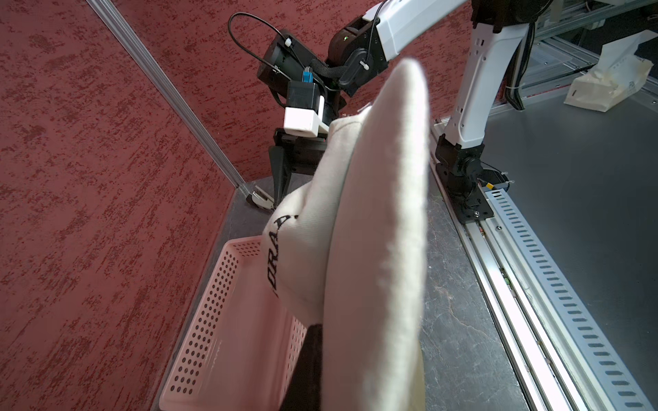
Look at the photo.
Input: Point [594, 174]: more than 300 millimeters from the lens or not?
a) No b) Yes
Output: b)
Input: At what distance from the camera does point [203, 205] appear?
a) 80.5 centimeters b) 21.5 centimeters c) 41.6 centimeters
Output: a)
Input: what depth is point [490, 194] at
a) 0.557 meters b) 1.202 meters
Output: a)
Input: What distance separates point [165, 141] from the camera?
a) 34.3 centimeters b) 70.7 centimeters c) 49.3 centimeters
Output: b)
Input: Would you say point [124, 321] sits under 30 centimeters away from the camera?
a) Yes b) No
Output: b)
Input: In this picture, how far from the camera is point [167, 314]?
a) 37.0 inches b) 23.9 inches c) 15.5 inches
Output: b)
